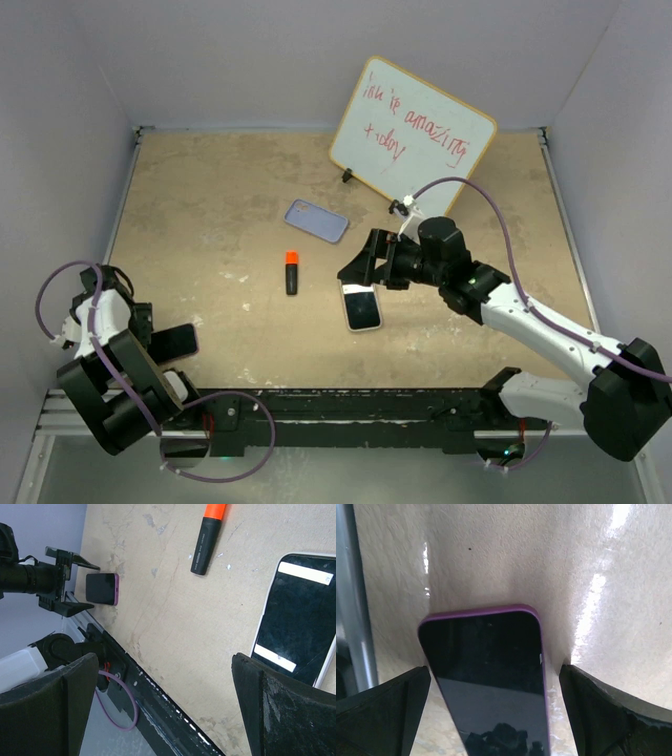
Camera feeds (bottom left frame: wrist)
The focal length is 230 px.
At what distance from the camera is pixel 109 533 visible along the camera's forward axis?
0.52m

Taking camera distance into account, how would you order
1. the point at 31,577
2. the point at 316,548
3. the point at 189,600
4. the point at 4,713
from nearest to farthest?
the point at 4,713 < the point at 316,548 < the point at 189,600 < the point at 31,577

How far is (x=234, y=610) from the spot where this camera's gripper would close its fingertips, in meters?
0.17

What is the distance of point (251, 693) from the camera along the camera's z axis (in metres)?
0.12

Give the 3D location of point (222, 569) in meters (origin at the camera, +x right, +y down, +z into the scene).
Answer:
(0.072, -0.080, 0.302)

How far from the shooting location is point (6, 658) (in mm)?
398

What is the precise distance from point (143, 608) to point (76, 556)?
0.19 metres

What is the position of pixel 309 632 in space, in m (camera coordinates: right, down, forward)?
(0.137, 0.003, 0.219)

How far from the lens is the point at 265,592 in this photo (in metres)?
0.26

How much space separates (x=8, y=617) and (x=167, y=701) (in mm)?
536

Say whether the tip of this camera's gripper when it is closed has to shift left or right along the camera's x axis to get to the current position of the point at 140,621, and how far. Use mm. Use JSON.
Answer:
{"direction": "left", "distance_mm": 52}

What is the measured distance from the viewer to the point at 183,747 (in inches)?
14.39

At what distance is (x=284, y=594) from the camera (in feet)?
0.77

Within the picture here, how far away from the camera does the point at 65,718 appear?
99 mm

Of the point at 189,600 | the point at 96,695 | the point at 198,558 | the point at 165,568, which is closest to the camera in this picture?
the point at 198,558

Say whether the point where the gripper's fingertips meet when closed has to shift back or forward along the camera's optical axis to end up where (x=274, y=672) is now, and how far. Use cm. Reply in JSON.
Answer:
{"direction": "back", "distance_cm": 4.3}

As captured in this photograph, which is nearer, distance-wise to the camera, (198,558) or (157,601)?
(198,558)

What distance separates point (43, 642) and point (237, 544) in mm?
378

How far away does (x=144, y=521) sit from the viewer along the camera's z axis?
16.50 inches

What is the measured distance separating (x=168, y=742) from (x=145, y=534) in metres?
0.37

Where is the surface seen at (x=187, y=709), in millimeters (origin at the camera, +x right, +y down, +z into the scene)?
(31, 127, 361)

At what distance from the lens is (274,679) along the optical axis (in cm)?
9.5

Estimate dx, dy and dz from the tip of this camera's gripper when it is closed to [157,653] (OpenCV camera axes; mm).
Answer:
(-17, 25, 260)

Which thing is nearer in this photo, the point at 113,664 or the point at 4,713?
the point at 4,713

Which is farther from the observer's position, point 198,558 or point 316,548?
point 198,558

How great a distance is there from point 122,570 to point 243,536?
274mm
